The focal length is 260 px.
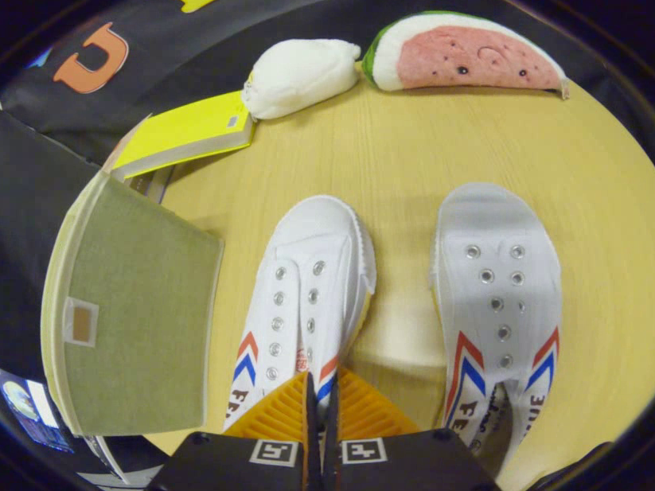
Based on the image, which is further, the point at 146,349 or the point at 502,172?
the point at 502,172

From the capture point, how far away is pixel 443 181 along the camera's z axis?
220 mm

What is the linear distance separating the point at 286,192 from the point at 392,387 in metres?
0.239

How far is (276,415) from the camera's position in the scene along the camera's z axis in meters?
0.082

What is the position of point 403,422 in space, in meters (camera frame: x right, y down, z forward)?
(0.031, 0.079, 0.074)

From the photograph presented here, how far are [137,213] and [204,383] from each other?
0.684 feet

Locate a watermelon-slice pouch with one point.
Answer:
(466, 54)

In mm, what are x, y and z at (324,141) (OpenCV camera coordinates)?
(-3, -149, 294)

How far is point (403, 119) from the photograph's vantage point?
273 millimetres

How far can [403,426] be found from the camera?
2.80 inches

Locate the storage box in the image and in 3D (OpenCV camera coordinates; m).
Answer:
(136,325), at (-0.164, 0.074, 0.163)

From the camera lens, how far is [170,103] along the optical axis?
47.3cm

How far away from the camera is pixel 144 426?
12.7 cm

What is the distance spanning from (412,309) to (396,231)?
76mm

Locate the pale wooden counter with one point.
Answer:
[609,236]

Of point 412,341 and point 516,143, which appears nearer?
point 412,341

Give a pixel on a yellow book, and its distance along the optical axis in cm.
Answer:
[187, 130], 32.1 cm

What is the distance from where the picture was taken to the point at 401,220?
0.216 metres

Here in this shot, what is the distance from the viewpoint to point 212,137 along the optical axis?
0.306 metres

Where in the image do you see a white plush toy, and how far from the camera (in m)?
[298, 75], 0.251 m

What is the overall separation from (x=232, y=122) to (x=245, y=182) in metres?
0.126

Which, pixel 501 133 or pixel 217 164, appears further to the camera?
pixel 217 164
